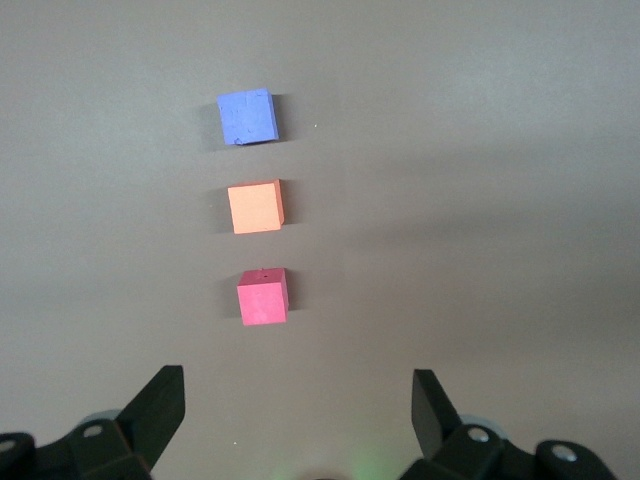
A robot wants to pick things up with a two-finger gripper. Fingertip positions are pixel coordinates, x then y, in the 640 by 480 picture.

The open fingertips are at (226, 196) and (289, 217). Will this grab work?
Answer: Yes

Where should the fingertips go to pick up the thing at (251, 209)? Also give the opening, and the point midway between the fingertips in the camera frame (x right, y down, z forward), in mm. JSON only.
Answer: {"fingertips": [[228, 208], [287, 201]], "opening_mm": 79, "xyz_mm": [-87, -52, 518]}

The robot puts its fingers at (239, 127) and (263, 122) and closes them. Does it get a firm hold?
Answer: No

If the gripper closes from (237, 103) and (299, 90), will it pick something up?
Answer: No

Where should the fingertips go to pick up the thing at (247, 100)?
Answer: [[218, 123], [282, 114]]

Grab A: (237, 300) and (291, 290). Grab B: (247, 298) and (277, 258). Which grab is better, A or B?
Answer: A

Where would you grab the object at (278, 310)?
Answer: [[236, 298], [292, 292]]

